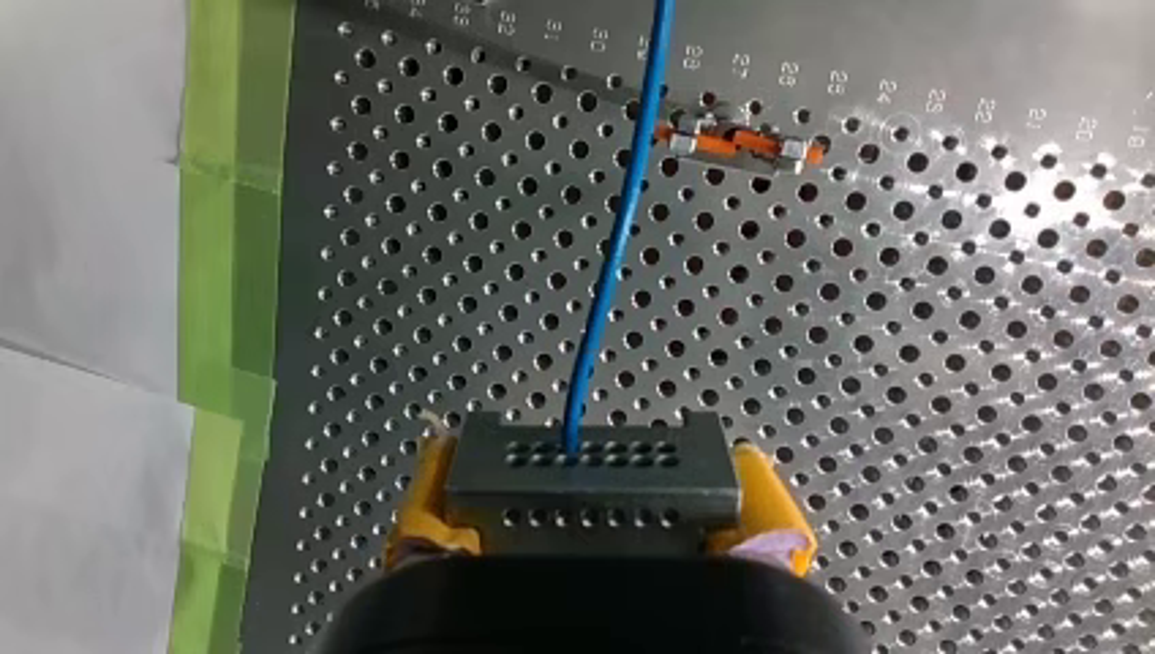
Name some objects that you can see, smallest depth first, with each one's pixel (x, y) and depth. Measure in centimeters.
1. orange metal clip: [731, 143]; 19.8 cm
2. green tape: [238, 72]; 37.0 cm
3. white paper sheet: [91, 91]; 38.3 cm
4. white paper sheet: [93, 470]; 44.7 cm

